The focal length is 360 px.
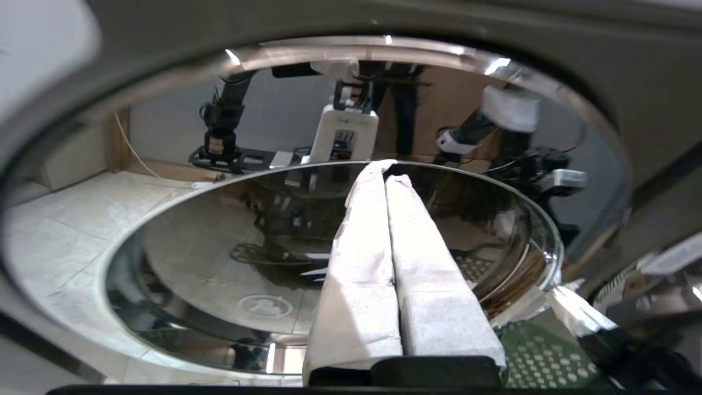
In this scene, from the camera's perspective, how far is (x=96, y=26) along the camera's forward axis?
15.3 centimetres

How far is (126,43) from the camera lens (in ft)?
0.528

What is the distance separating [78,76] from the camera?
0.552 ft

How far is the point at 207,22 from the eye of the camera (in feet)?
0.531

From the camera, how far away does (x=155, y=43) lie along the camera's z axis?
162mm

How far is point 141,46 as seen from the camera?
6.41 inches
